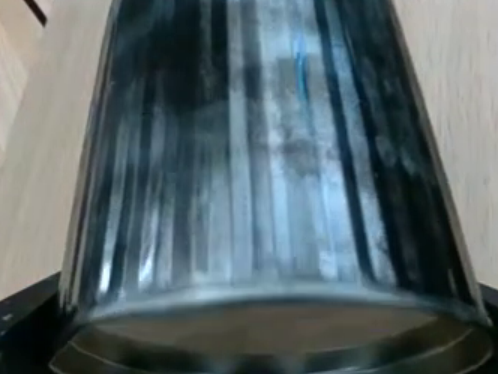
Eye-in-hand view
Please say distance from gripper finger tip until the dark ribbed can near (270,284). -> 5 cm
